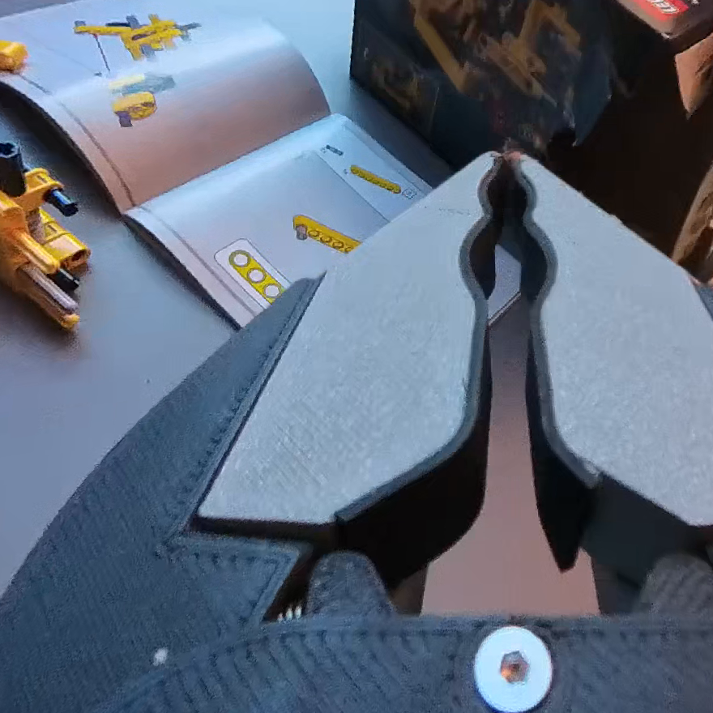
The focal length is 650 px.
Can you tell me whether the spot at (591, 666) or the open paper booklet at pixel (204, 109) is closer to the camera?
That would be the spot at (591, 666).
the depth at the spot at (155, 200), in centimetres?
Depth: 25.4 centimetres.
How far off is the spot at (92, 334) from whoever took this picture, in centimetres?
About 22.9 centimetres from the camera.
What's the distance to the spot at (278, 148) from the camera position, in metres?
Roughly 0.275 metres from the viewpoint.
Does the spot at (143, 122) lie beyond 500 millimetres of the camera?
no
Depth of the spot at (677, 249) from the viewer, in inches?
That's 8.4 inches.
